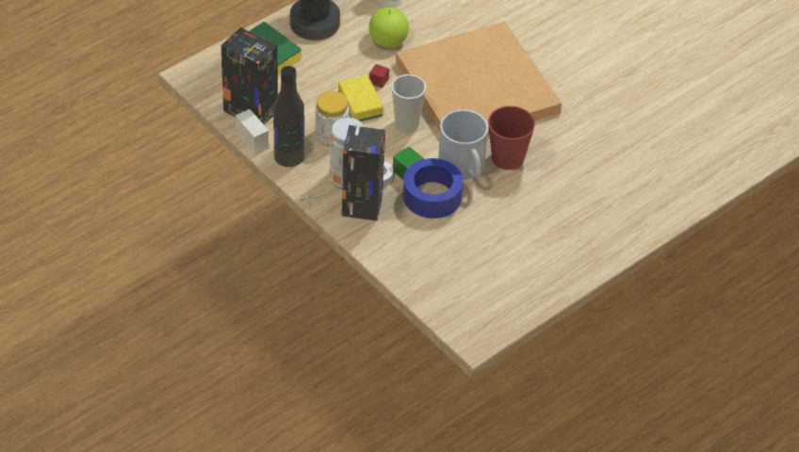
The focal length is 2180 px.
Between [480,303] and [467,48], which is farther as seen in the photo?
[467,48]

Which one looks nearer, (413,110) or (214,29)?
(413,110)

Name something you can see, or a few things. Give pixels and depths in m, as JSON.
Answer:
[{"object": "mug", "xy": [464, 141], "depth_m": 4.288}]

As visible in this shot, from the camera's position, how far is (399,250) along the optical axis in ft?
13.492

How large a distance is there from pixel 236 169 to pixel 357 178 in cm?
123.7

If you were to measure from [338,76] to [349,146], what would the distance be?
41.7cm

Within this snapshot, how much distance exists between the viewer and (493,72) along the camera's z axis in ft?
14.435

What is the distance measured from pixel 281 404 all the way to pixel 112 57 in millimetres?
1181

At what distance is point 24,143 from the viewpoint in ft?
17.425

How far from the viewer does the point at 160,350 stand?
4897 mm

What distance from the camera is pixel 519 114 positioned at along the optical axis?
4.243 m

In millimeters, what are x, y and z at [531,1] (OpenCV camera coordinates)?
(279, -473, 4589)

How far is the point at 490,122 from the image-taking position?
4.222m

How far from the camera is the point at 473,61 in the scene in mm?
4420

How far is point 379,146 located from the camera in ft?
13.242

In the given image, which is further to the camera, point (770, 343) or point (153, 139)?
point (153, 139)

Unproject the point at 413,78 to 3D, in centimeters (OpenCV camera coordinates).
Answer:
(2.7, -29.0, 428.0)

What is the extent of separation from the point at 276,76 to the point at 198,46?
1327 mm
